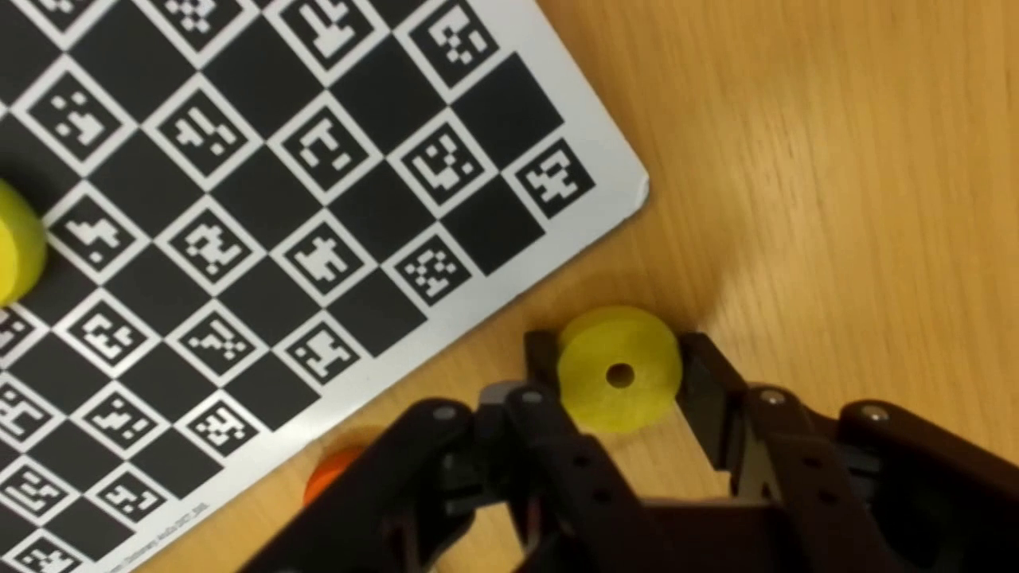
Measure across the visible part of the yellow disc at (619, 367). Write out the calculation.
Real size ≈ 3.5 cm
Endpoints: (619, 306), (619, 431)
Size in the image = 431 - 306 = 125 px
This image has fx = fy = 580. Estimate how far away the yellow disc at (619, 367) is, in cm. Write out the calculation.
Depth = focal length * real size / size in the image = 580 * 3.5 / 125 = 16.2 cm
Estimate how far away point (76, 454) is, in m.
0.170
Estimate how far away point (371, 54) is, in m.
0.132
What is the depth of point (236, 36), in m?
0.129
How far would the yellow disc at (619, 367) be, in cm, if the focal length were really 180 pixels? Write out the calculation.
Depth = focal length * real size / size in the image = 180 * 3.5 / 125 = 5.0 cm
